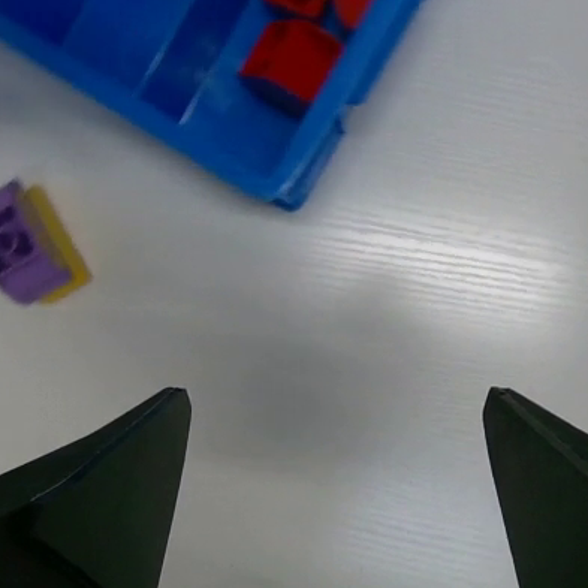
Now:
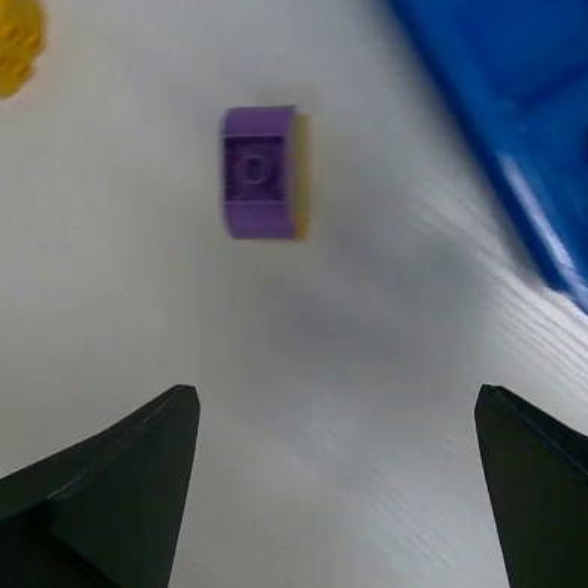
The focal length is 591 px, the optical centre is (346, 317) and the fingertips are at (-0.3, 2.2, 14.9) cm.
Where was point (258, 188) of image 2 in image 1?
[18, 255]
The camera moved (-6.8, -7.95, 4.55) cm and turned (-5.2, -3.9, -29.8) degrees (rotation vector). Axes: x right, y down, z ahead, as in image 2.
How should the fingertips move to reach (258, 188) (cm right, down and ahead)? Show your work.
Match in image 1: (18, 255)
Lens distortion: small
Without the rotation = (18, 255) rotated by (5.2, 3.9, 29.8) degrees = (146, 60)
Shift in y = 60 - 188 = -128 px
Pixels from centre = 60 - 317 = -257 px
Depth = (focal length × move down - pixels from centre × move ahead) / shift = (591 × (-7.95) - (-257) × 4.55) / (-128) = (-4698.45 - (-1169.35)) / (-128) = -3529.1 / (-128) = 27.6 cm
Right of the camera = (x - centre x) × depth / focal length = (258 - 346) × 27.6 / 591 = -4.1 cm
Down from the camera = (y - centre y) × depth / focal length = (188 - 317) × 27.6 / 591 = -6.0 cm
Offset = (right, down, depth) - fingertips = (-4.1, -6.0, 27.6) - (-0.3, 2.2, 14.9) = (-3.8, -8.2, 12.7) cm
Is that point where the fingertips would close? no
